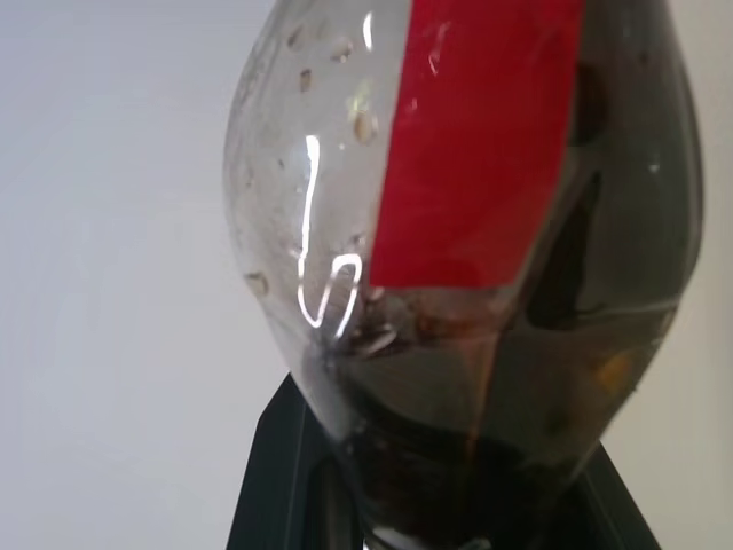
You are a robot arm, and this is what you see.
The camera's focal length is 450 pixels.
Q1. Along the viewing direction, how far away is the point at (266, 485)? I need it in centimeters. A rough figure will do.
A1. Close to 6 centimeters.

